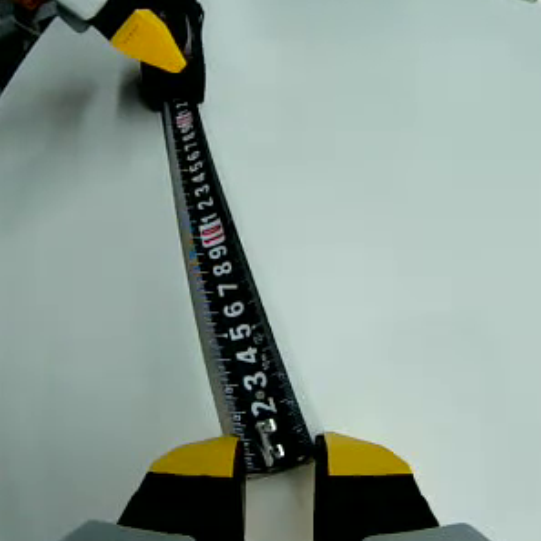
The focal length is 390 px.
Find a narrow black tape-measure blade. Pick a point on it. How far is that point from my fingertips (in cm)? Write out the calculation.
Where the fingertips would meet: pixel (292, 421), depth ≈ 12.5 cm
Narrow black tape-measure blade: pixel (259, 408), depth ≈ 12.1 cm
Ahead = object depth − fingertip depth = 12.1 − 12.5 = -0.4 cm
Right of the fingertips ≈ -1.1 cm
Down from the fingertips ≈ -0.7 cm
Total distance = √(ahead² + right² + down²) = √((-0.4)² + (-1.1)² + (-0.7)²) = 1.4 cm
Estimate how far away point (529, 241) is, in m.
0.186
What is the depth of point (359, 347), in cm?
15.1
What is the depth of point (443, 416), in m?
0.132
